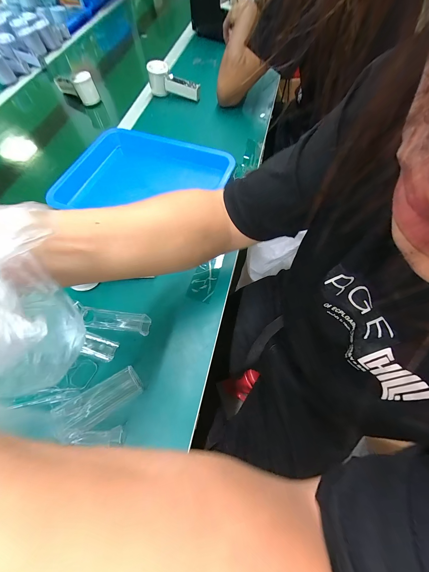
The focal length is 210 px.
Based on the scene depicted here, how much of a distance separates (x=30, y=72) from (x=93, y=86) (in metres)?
0.321

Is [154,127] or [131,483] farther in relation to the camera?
[154,127]

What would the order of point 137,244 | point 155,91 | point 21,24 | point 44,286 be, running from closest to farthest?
point 44,286, point 137,244, point 155,91, point 21,24

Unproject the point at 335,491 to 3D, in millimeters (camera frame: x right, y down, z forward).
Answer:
(81, 138, 145)

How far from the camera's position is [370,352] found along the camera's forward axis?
0.215 meters

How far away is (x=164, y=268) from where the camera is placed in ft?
0.764

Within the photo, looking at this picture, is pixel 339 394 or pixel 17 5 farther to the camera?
pixel 17 5

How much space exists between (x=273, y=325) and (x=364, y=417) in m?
0.208

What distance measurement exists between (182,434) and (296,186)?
33.3 centimetres

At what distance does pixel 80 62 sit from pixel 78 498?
1480mm

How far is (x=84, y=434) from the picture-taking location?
0.270 metres

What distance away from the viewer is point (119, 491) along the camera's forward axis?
0.104m

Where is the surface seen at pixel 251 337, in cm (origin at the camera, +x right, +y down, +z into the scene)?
(8.4, 11.8, 49.3)

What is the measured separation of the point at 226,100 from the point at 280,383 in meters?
0.699

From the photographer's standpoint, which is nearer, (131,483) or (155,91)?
(131,483)

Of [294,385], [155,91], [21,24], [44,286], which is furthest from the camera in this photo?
[21,24]

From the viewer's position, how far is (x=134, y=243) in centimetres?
19.1

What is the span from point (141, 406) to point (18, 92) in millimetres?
1029

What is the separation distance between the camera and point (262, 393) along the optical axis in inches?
17.35

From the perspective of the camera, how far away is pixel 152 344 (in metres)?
0.335

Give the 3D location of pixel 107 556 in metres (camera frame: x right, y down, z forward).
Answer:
(-0.046, 0.116, 0.092)

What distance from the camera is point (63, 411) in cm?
27.3

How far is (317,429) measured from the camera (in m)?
0.374
